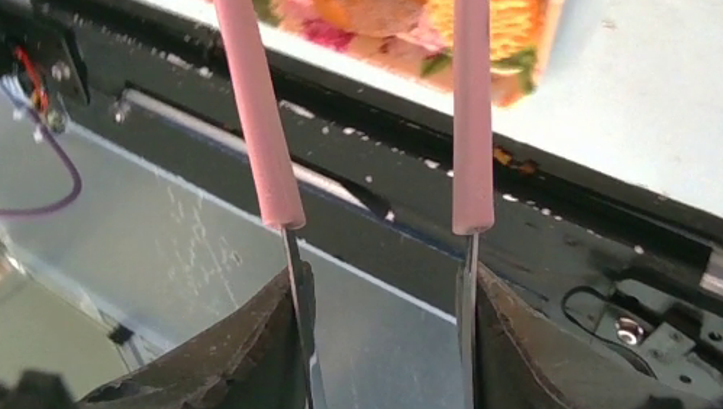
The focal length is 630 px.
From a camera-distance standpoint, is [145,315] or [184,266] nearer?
[184,266]

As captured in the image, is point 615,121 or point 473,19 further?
point 615,121

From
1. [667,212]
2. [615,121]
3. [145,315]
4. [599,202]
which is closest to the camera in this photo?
[615,121]

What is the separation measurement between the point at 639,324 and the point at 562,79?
140 millimetres

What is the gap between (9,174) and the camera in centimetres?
74.2

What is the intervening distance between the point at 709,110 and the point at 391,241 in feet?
0.68

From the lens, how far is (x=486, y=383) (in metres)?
0.11

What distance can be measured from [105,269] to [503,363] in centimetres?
74.5

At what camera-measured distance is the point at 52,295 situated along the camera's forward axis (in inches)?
39.33

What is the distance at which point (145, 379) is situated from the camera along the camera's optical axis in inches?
3.16

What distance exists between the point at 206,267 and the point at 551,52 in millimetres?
416

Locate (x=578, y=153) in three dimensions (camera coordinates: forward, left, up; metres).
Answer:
(0.281, -0.100, 0.024)

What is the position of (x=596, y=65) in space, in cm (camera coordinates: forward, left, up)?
(25.1, -9.7, 5.7)

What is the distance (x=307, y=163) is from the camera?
404 millimetres

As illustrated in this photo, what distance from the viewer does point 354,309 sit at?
0.48 meters

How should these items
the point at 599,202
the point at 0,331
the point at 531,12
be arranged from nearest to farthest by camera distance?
the point at 531,12 < the point at 599,202 < the point at 0,331

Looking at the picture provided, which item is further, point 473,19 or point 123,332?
point 123,332

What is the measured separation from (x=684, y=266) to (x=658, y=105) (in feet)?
0.28

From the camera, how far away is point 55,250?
82.0 cm

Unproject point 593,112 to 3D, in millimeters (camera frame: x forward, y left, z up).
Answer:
(265, -101, 40)

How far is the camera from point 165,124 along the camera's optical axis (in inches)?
18.29

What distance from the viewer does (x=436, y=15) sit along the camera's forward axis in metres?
0.26

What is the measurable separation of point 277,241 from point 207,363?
15.69 inches
